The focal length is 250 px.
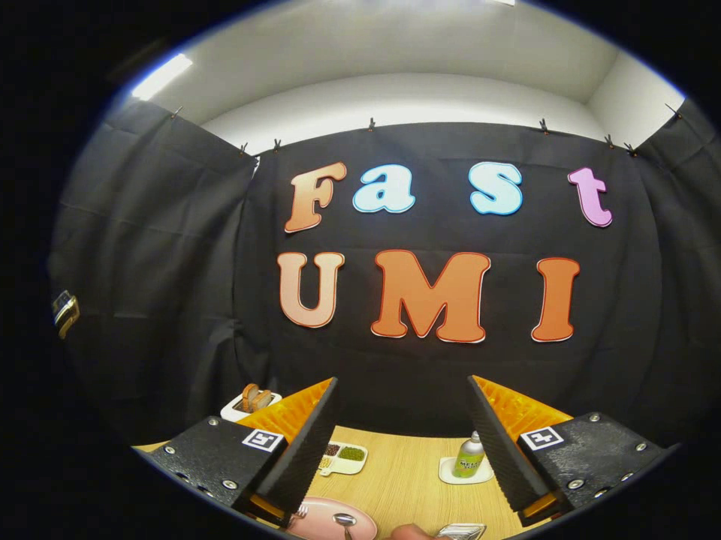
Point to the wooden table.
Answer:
[407,472]

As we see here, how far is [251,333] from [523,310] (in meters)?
1.038

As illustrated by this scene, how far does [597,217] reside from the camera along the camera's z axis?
1.625 feet

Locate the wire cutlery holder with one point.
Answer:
[461,530]

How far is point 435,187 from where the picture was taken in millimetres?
729

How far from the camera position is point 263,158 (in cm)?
108.4

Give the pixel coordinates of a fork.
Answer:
[300,512]

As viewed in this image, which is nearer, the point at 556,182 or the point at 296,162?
the point at 556,182

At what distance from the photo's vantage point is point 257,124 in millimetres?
1240

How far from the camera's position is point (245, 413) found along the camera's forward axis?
1.519 ft

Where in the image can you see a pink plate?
[328, 521]

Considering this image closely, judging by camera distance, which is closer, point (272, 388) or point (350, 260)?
point (350, 260)

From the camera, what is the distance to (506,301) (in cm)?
60.8

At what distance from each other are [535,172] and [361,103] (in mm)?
912

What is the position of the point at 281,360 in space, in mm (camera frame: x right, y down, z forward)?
(-345, 419, 925)

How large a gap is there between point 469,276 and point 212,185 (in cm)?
114.3

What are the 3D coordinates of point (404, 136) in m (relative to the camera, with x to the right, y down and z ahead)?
(0.141, -0.595, 0.808)

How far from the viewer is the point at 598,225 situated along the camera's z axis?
49.4cm

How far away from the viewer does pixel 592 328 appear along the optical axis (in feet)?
1.562

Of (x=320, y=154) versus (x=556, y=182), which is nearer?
(x=556, y=182)

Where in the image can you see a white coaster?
(447, 471)

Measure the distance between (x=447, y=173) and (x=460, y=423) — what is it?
3.159ft
